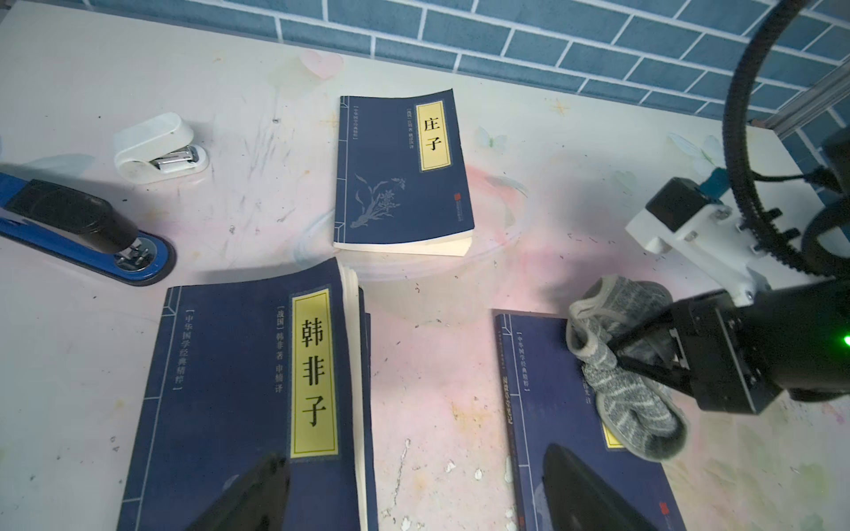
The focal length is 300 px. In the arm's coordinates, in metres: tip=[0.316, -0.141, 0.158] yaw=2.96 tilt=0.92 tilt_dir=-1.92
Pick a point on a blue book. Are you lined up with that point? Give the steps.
Blue book: at (258, 380)
Spot straight below the gripper: (374, 440)
Error right in the picture ≈ -0.075 m
Error up in the picture ≈ 0.031 m
Picture right, in the arm's axes = (cos(yaw), sin(yaw)) = (cos(2.96), sin(2.96)) = (-0.984, 0.181)
Picture up, in the arm's axes = (-sin(yaw), cos(yaw)) = (-0.181, -0.984)
Move = error right · picture right + error up · picture up = -0.075 · (-0.984, 0.181) + 0.031 · (-0.181, -0.984) = (0.068, -0.044) m
Goal = tip + move = (0.316, -0.141) + (0.068, -0.044) = (0.384, -0.185) m
Length of the move = √(0.068² + (-0.044)²) = 0.081 m
Lined up (within 0.02 m)? 0.081 ≥ 0.02, so no
